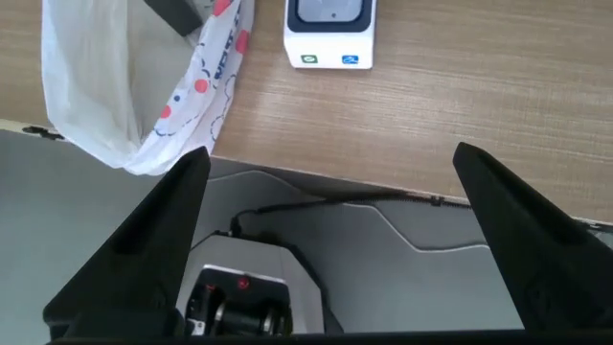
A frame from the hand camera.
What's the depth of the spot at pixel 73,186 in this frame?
~1.214 meters
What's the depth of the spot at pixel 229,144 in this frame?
~0.360 meters
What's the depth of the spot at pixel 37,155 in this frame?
~1.259 meters
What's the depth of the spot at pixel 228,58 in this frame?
~0.360 meters
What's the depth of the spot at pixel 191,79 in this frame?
~0.316 meters
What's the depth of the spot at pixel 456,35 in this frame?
~0.339 meters
